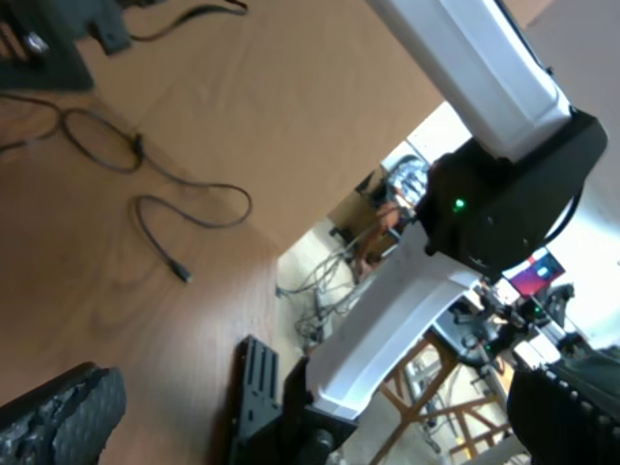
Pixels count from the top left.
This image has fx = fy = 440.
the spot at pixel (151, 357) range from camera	531 millimetres
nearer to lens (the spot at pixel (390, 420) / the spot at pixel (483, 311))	the spot at pixel (483, 311)
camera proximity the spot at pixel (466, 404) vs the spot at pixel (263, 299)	the spot at pixel (263, 299)
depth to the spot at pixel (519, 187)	293 millimetres
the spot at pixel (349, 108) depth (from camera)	883 millimetres
